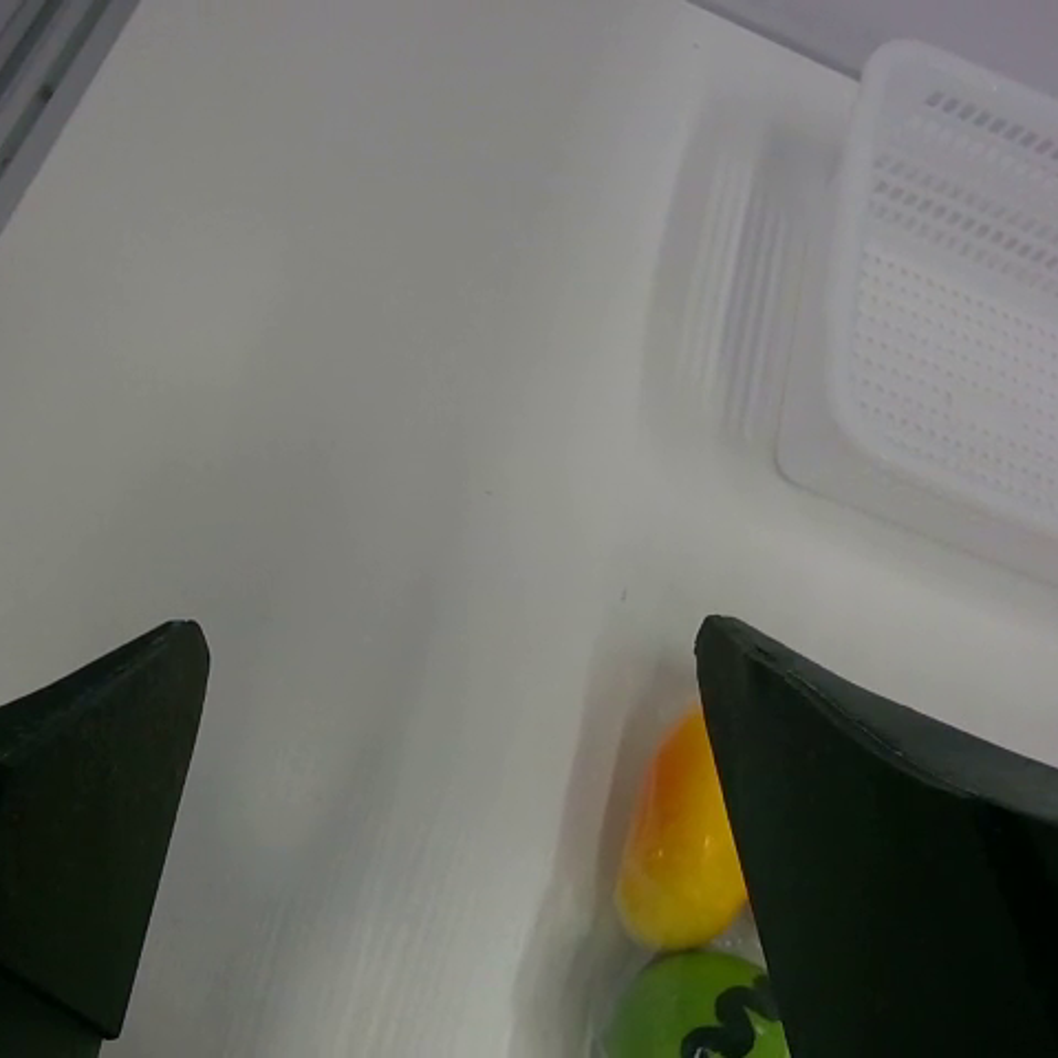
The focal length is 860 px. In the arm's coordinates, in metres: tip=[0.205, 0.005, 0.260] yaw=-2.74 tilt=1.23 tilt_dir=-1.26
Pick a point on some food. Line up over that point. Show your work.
Food: pixel (679, 876)
Spot straight below the gripper: (311, 763)
Gap right in the picture ≈ 0.147 m
Gap up in the picture ≈ -0.045 m
Picture right, in the arm's axes = (cos(yaw), sin(yaw)) = (cos(-2.74), sin(-2.74)) = (-0.920, -0.391)
Picture up, in the arm's axes = (-sin(yaw), cos(yaw)) = (0.391, -0.920)
Move = gap right · picture right + gap up · picture up = 0.147 · (-0.920, -0.391) + (-0.045) · (0.391, -0.920) = (-0.153, -0.016) m
Goal = tip + move = (0.205, 0.005) + (-0.153, -0.016) = (0.052, -0.011) m
Length of the move = √((-0.153)² + (-0.016)²) = 0.154 m
Lined up already (within 0.02 m)? 0.154 ≥ 0.02, so no
